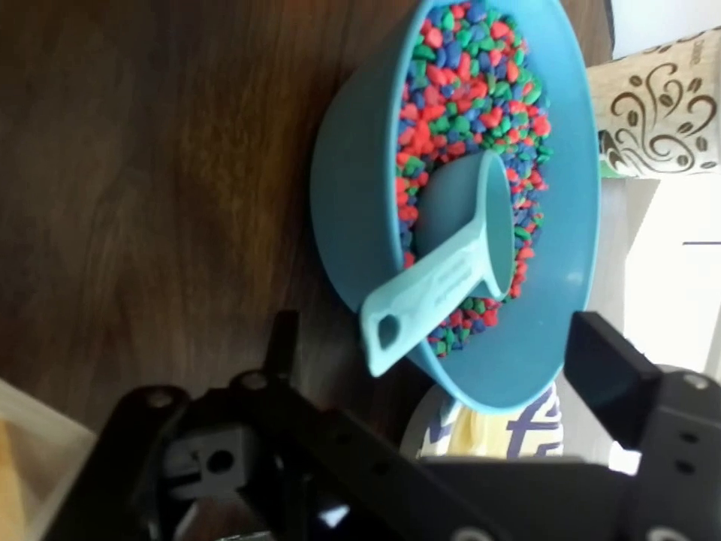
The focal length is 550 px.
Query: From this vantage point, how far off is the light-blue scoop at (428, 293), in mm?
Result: That's 161 millimetres.
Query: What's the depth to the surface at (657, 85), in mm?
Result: Its depth is about 306 millimetres.
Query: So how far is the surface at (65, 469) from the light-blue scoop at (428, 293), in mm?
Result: About 102 millimetres, straight-line.
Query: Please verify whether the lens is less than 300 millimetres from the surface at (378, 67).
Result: Yes.
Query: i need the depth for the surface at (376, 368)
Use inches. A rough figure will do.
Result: Depth: 6 inches.
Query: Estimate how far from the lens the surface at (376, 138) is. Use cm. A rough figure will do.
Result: The camera is 16 centimetres from the surface at (376, 138).
